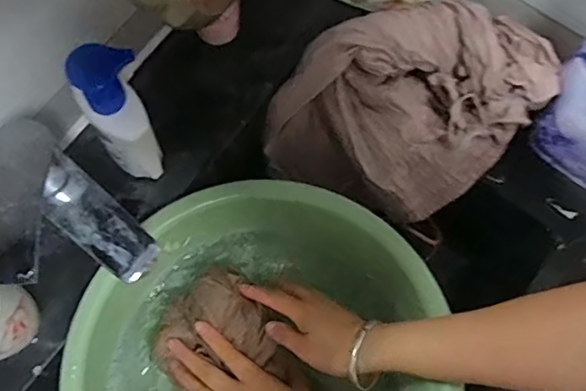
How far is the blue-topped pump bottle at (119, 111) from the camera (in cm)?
46.0
